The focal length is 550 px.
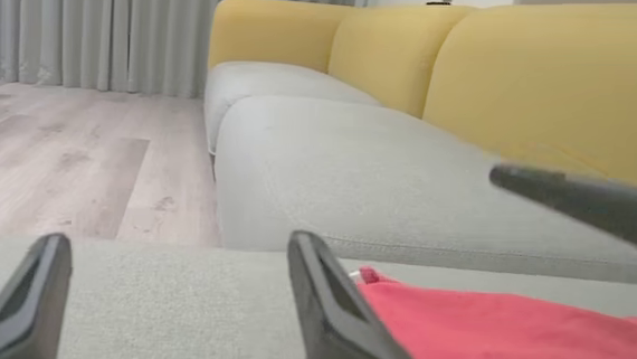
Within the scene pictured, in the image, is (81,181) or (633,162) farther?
(81,181)

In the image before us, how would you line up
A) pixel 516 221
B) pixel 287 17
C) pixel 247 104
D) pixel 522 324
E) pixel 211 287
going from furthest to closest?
pixel 287 17, pixel 247 104, pixel 516 221, pixel 211 287, pixel 522 324

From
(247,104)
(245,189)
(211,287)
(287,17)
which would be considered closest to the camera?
(211,287)

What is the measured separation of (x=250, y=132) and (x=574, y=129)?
0.619 meters

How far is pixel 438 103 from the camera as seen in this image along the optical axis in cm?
172.6

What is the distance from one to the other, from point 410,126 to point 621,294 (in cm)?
85.7

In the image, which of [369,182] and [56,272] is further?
[369,182]

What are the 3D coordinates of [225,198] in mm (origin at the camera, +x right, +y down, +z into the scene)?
(-199, 40, 1172)

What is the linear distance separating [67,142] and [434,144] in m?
1.586

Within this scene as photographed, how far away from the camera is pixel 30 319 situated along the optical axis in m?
0.072

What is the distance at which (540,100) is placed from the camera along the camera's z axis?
1265mm

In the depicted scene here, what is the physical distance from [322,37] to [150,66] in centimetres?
133.2

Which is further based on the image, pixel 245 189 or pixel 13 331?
pixel 245 189

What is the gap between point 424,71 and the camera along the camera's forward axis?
72.51 inches

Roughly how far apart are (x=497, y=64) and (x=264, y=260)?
1.111m

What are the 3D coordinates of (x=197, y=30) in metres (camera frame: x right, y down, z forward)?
(-0.798, -0.994, 3.608)

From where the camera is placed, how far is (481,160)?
1.119 meters

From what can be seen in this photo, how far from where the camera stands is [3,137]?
2.065m

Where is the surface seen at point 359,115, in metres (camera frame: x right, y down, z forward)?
(0.093, -0.157, 1.433)

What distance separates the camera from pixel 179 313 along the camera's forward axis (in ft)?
1.199

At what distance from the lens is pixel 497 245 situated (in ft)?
2.446

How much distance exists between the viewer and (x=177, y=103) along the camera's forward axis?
11.015ft

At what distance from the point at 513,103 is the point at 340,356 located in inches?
53.22
